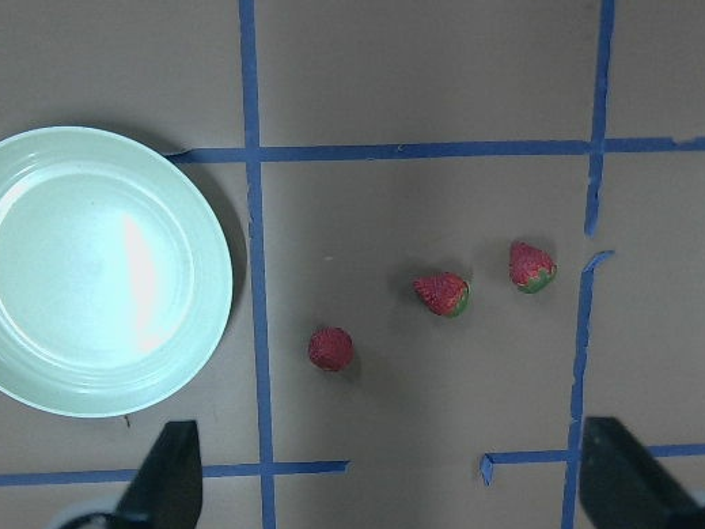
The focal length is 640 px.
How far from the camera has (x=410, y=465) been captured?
49.0cm

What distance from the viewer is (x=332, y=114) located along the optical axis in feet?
1.408

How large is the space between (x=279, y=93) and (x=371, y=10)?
0.080 m

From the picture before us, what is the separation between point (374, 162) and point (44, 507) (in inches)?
14.22

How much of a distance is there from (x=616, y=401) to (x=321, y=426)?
227mm

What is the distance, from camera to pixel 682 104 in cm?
44.3

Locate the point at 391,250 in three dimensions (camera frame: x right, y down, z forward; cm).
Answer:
(2.8, -1.0, 45.3)

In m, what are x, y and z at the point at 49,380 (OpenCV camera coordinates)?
(-0.213, 0.081, 0.442)

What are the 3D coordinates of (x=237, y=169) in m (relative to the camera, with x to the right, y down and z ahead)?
(-0.078, -0.065, 0.433)

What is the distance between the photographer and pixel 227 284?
427 millimetres

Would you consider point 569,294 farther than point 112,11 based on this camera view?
Yes

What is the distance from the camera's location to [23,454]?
0.468 metres

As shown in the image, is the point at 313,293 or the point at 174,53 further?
the point at 313,293

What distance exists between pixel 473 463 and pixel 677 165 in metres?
0.265

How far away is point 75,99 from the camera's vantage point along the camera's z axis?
16.39 inches

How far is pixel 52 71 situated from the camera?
0.412 meters

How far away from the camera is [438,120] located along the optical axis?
43.5cm

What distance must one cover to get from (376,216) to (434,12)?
138 mm

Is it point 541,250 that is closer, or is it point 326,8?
point 326,8

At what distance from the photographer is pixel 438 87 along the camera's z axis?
16.93 inches

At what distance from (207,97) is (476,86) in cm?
18.0
